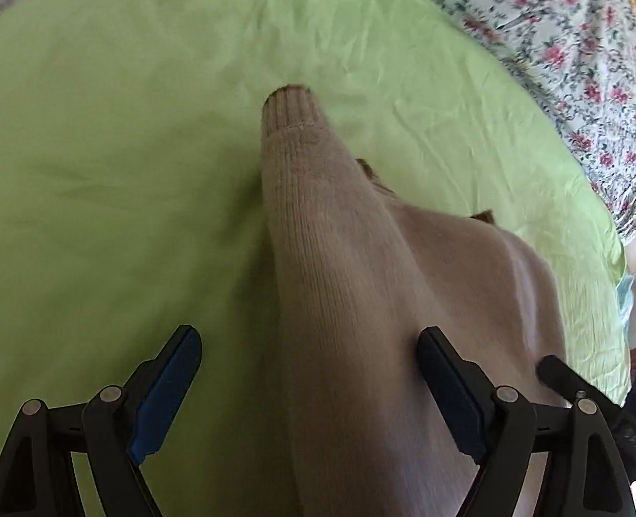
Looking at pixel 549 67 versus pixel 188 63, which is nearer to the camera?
pixel 188 63

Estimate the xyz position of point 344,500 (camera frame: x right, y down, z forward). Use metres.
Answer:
(0.009, 0.075, 0.075)

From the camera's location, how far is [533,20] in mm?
221

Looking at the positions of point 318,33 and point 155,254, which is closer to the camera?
point 155,254

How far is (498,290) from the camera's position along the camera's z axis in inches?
6.23

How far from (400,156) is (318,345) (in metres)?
0.182

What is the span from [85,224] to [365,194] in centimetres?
11.7

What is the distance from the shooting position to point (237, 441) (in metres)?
0.107

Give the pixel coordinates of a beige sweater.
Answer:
[366, 309]

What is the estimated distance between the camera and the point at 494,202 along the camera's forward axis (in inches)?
11.53

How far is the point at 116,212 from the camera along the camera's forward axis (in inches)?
4.41

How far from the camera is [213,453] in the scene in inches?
3.98

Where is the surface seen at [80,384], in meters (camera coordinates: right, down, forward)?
(-0.087, 0.048, 0.084)

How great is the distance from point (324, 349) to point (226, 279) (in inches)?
2.30

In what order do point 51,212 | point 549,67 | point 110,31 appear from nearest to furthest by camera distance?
point 51,212, point 110,31, point 549,67

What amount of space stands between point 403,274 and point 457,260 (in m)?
0.057

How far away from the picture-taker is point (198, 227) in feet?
0.425

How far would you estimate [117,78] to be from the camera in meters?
0.126
